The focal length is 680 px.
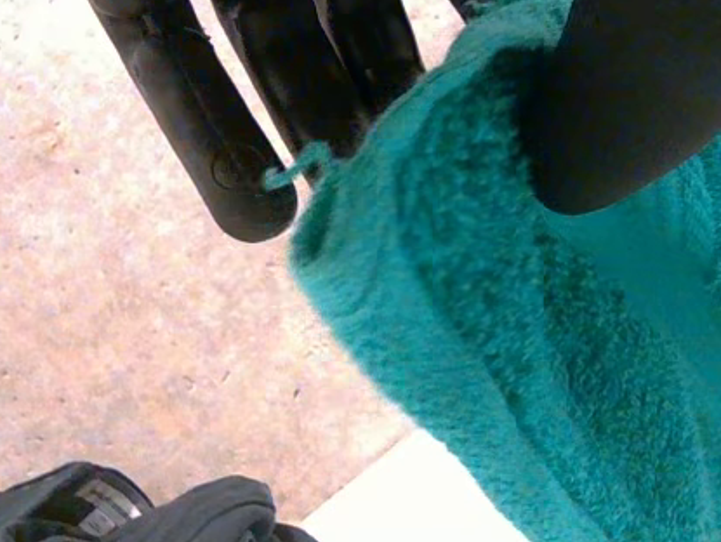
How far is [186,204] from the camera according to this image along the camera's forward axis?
632 millimetres

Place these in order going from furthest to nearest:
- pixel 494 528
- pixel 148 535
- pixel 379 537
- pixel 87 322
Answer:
pixel 87 322 > pixel 379 537 > pixel 494 528 > pixel 148 535

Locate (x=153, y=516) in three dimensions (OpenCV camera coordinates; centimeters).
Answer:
(-10.5, 12.6, 37.1)

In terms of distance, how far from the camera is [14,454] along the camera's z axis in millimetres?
618

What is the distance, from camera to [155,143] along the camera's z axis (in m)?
0.626

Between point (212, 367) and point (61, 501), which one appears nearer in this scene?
point (61, 501)

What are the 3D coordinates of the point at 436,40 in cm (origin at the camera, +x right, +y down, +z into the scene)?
(7.6, -23.0, 66.3)

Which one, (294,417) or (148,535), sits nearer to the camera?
(148,535)

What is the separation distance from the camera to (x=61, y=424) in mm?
622

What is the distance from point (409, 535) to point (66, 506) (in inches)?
8.82

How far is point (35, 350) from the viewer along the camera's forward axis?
0.617 metres

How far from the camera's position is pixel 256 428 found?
2.125ft

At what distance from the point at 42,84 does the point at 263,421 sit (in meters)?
0.355

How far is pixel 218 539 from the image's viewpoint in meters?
0.312

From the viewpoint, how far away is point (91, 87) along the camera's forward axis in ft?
2.022

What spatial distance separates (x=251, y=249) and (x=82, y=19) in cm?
24.9

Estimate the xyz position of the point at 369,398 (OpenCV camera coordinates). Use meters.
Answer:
(0.010, 0.122, 0.665)

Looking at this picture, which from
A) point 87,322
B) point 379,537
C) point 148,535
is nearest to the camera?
point 148,535

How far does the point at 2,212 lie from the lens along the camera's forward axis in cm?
60.9

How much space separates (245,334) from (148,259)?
0.109m

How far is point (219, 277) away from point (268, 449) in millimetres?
164

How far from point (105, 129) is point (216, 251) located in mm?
143

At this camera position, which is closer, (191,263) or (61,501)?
(61,501)
